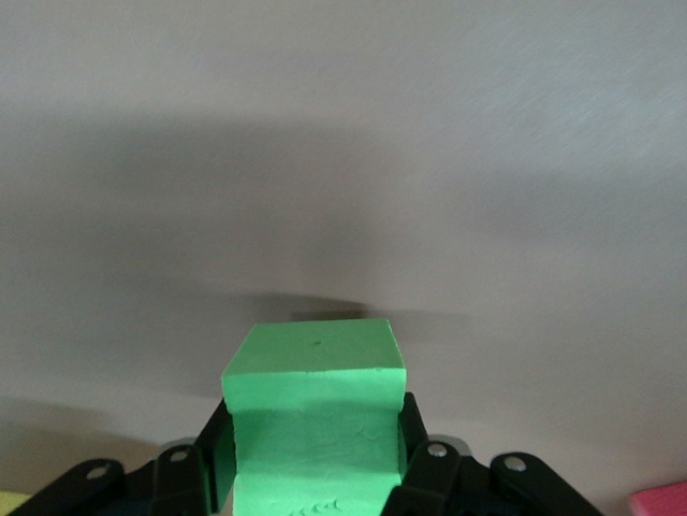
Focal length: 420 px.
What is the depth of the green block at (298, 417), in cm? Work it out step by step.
True size ≈ 5.3 cm
Endpoints: (234, 417), (396, 417)
Size in the image = 396 − 234 = 162 px
Distance from the camera = focal length × true size / size in the image = 420 × 5.3 / 162 = 13.7 cm
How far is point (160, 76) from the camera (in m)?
0.183
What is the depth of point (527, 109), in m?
0.178
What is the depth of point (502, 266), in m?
0.199
